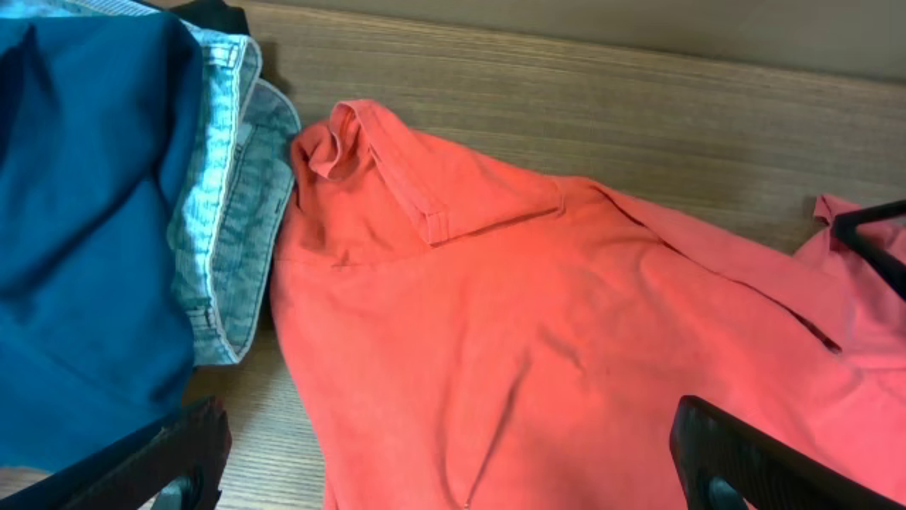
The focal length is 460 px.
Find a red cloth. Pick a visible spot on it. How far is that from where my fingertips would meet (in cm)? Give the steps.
Where the fingertips would meet: at (448, 419), depth ≈ 9.5 cm
Red cloth: at (511, 306), depth ≈ 32.2 cm
Ahead = object depth - fingertip depth = 32.2 - 9.5 = 22.7 cm
Right of the fingertips ≈ 4.2 cm
Down from the fingertips ≈ 0.2 cm
Total distance = √(ahead² + right² + down²) = √(22.7² + 4.2² + 0.2²) = 23.1 cm
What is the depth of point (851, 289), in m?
0.34
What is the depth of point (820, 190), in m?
0.36
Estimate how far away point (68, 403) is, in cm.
21.5
